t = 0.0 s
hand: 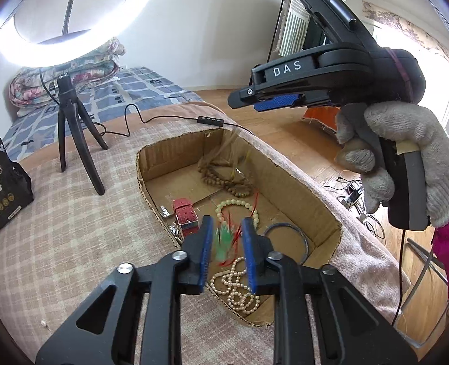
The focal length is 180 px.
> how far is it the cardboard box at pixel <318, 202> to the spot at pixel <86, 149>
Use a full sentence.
distance from the cardboard box at pixel <318, 202> to the spot at pixel <86, 149> is roughly 35.1 cm
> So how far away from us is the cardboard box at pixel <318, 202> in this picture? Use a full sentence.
The picture puts the cardboard box at pixel <318, 202> at a depth of 21.3 cm.
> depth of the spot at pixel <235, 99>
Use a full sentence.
From where the picture was taken, the spot at pixel <235, 99> is about 16.8 cm away.
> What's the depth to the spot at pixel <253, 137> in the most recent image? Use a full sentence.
The distance between the camera and the spot at pixel <253, 137> in the most recent image comes out to 41.8 cm.
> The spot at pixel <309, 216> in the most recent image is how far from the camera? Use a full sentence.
The spot at pixel <309, 216> in the most recent image is at a depth of 22.9 cm.
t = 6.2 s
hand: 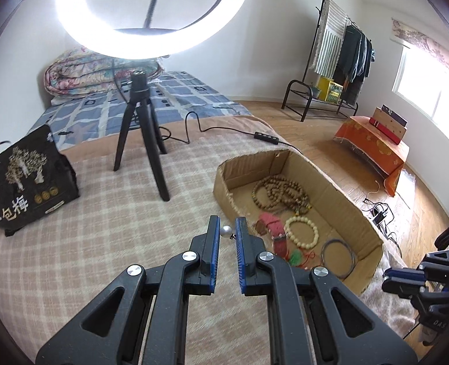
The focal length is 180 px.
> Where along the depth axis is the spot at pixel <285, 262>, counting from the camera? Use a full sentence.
The spot at pixel <285, 262> has a depth from the camera of 7.4 cm.
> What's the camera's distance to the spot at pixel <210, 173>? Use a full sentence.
The depth of the spot at pixel <210, 173> is 33.9 cm.
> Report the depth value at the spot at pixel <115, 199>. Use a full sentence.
The spot at pixel <115, 199> lies at roughly 25.7 cm from the camera.
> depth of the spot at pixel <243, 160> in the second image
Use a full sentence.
The z-distance from the camera to the spot at pixel <243, 160> in the second image is 28.5 cm.
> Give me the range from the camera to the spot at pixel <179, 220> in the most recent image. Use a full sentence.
The distance between the lens and the spot at pixel <179, 220> in the most recent image is 25.4 cm.
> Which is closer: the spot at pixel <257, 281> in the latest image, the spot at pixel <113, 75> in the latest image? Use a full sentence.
The nearer to the camera, of the spot at pixel <257, 281> in the latest image and the spot at pixel <113, 75> in the latest image, is the spot at pixel <257, 281> in the latest image.
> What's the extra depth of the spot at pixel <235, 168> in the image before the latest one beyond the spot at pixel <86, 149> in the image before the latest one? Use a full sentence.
The depth of the spot at pixel <235, 168> in the image before the latest one minus the depth of the spot at pixel <86, 149> in the image before the latest one comes out to 9.8 cm.
